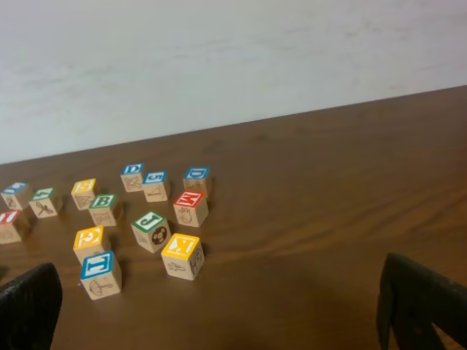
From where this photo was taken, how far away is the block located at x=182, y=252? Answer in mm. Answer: 302
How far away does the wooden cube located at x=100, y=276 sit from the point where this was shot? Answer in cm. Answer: 29.3
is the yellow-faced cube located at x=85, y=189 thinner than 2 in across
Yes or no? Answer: Yes
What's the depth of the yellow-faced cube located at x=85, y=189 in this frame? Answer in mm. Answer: 433
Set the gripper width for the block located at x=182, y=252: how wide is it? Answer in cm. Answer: 4.3
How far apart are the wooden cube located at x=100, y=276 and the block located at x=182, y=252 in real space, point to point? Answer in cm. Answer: 7.9
